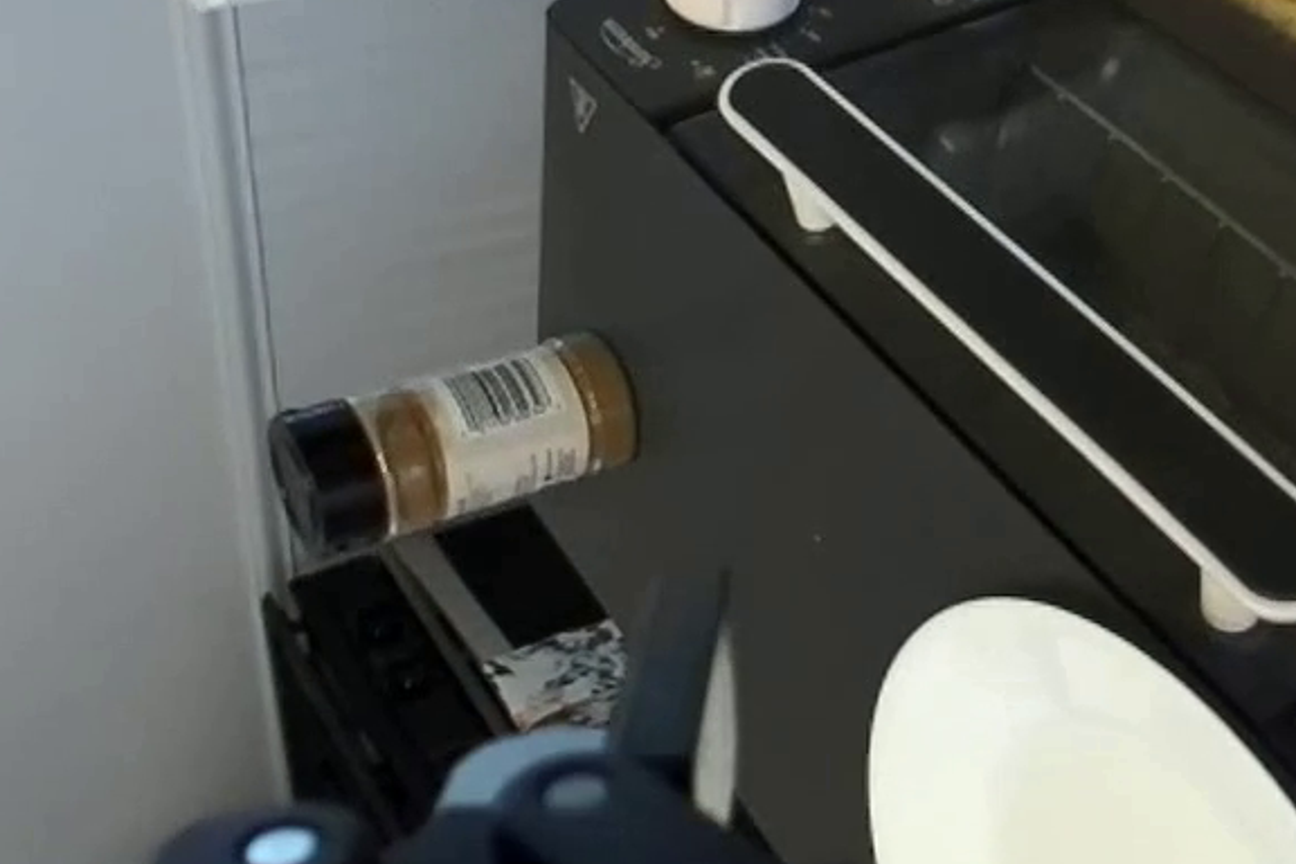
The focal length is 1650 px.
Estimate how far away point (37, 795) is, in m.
1.967
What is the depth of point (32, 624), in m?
1.820
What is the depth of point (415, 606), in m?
1.918
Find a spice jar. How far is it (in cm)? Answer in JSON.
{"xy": [511, 421], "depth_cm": 48.3}
